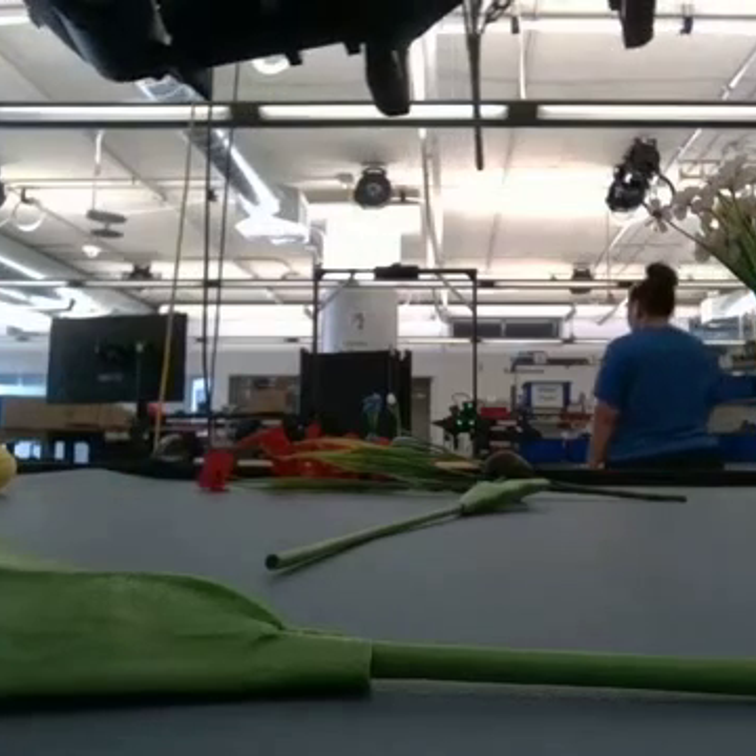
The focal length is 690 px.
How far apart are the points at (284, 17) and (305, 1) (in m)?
0.02
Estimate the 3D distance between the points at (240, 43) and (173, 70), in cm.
5.0
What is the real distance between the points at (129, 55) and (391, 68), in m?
0.18
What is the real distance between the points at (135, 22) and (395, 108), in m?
0.18
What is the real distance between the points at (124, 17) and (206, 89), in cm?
6.2
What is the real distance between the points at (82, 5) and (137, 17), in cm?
3.1
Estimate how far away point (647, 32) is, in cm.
49.3
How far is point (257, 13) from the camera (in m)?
0.44
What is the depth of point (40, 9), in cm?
44.3
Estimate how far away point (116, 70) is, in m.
0.46
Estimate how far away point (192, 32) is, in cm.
44.3
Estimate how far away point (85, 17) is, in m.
0.41
